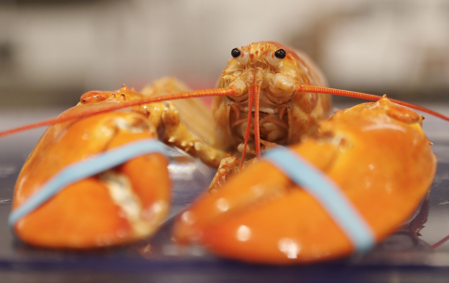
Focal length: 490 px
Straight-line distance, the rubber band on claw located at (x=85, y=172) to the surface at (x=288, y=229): 8.6 centimeters.
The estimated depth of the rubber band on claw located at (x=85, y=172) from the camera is 20.1 centimeters.
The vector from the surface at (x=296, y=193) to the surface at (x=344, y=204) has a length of 1.9 centimeters.
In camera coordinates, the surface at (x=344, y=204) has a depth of 18.4 centimeters.
